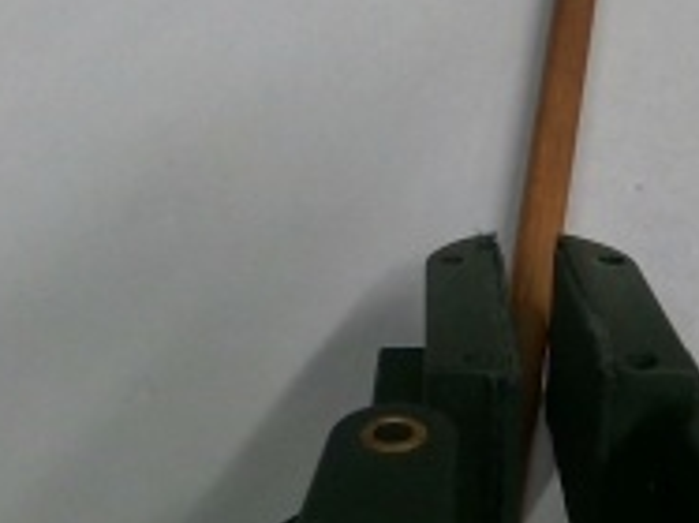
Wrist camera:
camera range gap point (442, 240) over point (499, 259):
24 mm
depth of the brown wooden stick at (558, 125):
124 mm
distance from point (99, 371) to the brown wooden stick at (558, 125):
76 mm
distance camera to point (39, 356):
114 mm
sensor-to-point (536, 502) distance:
89 mm
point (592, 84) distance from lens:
132 mm
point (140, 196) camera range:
124 mm
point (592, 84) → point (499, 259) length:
52 mm
